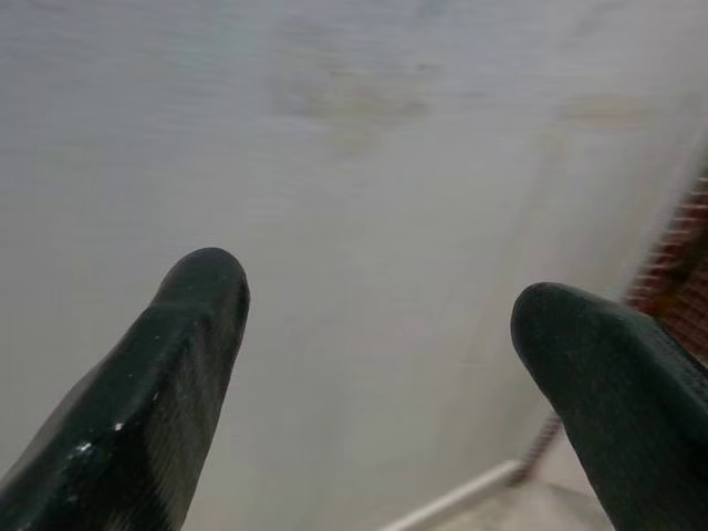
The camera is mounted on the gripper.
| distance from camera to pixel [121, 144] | 8.5 inches |
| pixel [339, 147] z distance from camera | 11.0 inches |
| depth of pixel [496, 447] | 31.6 inches |
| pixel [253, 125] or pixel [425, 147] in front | pixel [253, 125] |
